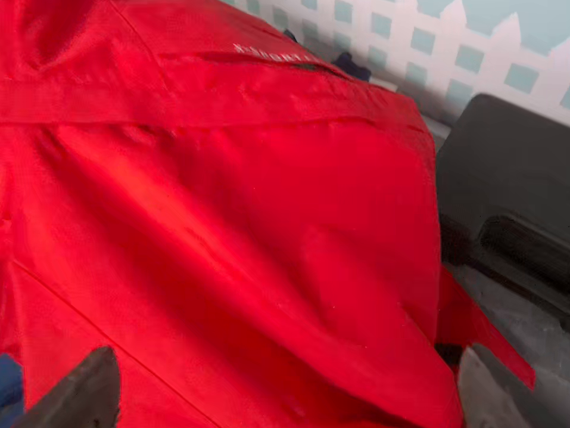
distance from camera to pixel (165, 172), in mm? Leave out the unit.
229
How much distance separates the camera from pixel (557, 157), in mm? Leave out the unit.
414
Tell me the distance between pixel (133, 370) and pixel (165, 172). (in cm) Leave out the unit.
9.5
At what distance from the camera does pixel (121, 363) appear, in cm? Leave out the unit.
21.1
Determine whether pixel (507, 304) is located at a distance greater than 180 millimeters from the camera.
Yes.
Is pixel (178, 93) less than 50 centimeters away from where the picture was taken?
Yes.
